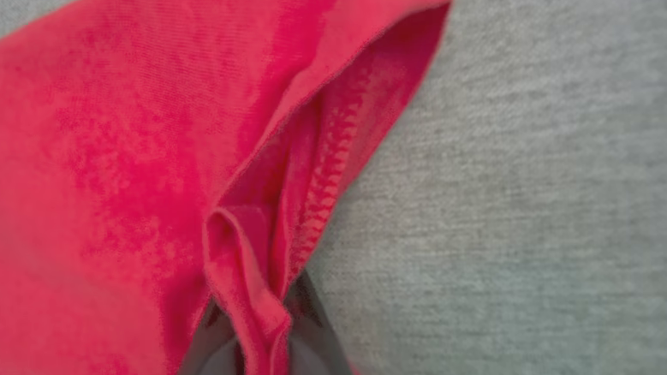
How far into the scene is point [503, 132], counting from the camera? Round it.
Approximately 8 cm.
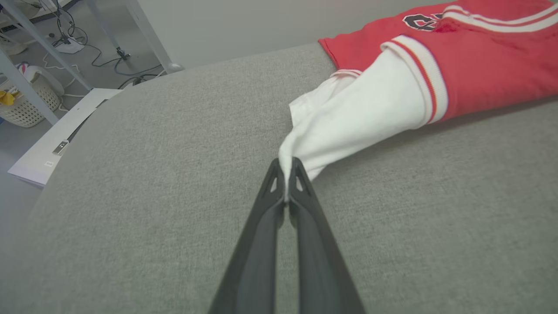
How far into the scene is point [287, 86], counting from the camera? Round it.
Approximately 21 cm.
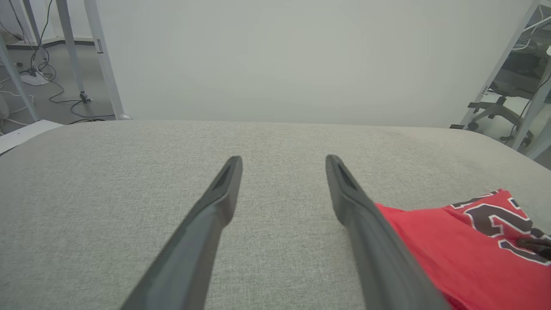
How far into the scene is point [330, 103], counting from the camera? Round it.
Approximately 62 cm.
